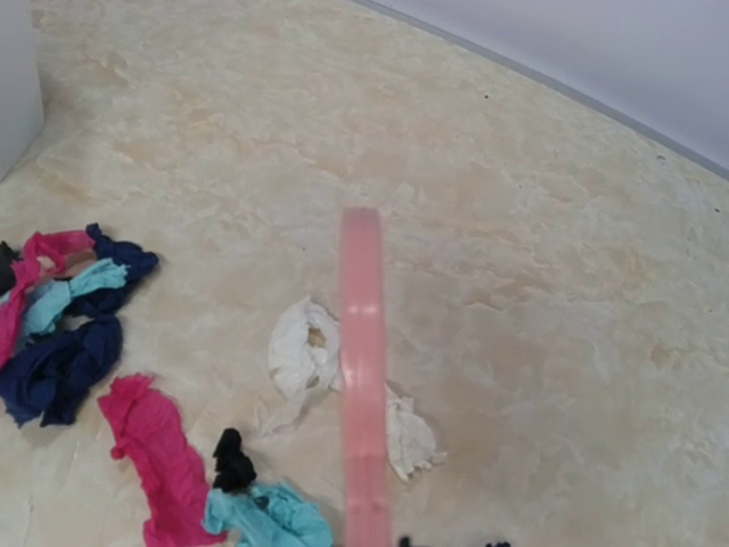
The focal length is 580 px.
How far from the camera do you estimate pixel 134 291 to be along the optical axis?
0.34 m

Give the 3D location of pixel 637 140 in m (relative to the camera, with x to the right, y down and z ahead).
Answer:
(0.264, -0.126, 0.512)

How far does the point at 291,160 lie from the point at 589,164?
257 millimetres

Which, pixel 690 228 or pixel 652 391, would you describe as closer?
pixel 652 391

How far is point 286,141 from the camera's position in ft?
1.40

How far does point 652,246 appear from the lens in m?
0.44

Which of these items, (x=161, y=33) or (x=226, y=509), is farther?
(x=161, y=33)

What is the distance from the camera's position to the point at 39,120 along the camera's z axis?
388 millimetres

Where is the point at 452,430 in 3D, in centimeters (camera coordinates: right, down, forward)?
(5.5, 9.2, 33.3)

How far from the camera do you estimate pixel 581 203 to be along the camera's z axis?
0.45m

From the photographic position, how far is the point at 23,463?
0.910ft

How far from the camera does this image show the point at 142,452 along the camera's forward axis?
291 millimetres

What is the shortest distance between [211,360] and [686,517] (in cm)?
31.4

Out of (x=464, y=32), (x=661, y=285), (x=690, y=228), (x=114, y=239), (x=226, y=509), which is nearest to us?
(x=226, y=509)

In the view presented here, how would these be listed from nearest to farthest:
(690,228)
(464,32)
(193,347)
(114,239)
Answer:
(193,347), (114,239), (690,228), (464,32)

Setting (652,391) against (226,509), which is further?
(652,391)

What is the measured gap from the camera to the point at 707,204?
1.599 ft

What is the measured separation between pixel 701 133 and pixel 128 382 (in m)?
0.56

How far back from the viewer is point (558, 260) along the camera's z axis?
416mm

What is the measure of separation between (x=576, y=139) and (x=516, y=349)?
0.752ft

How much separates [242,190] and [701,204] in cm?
40.4

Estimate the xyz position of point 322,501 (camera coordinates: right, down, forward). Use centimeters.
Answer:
(-1.9, 12.2, 29.9)

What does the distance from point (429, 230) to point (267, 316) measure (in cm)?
13.3
